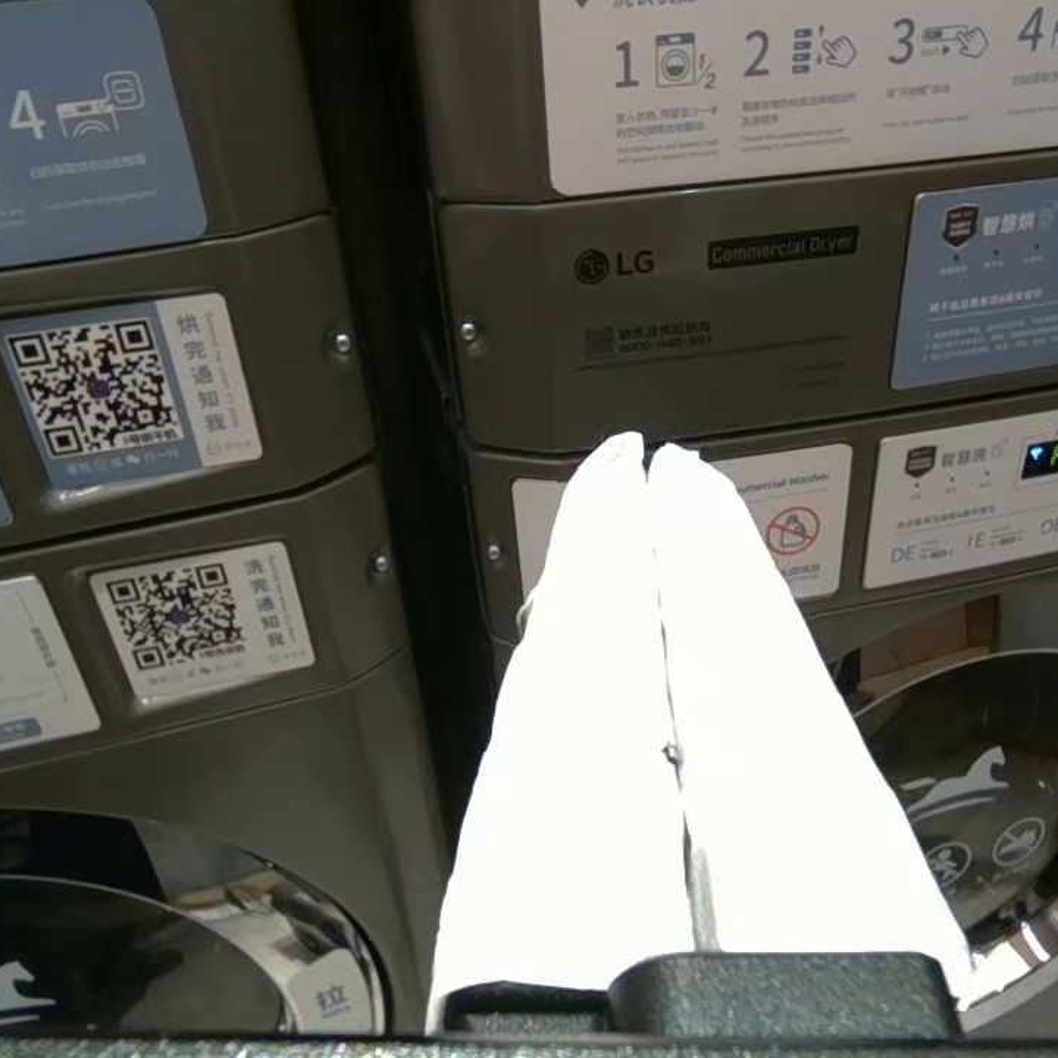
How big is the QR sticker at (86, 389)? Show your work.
True size ≈ 6.1 cm
Endpoints: (28, 399), (166, 376)
Size in the image = √((166 − 28)² + (399 − 376)²) = 140 px
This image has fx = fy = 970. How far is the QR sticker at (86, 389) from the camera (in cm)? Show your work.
Distance = focal length × true size / size in the image = 970 × 6.1 / 140 = 42.3 cm
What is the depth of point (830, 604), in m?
0.600
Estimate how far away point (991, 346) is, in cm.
52.3
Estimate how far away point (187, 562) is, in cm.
49.8
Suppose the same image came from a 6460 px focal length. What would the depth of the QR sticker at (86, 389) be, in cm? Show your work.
Distance = focal length × true size / size in the image = 6460 × 6.1 / 140 = 281.5 cm
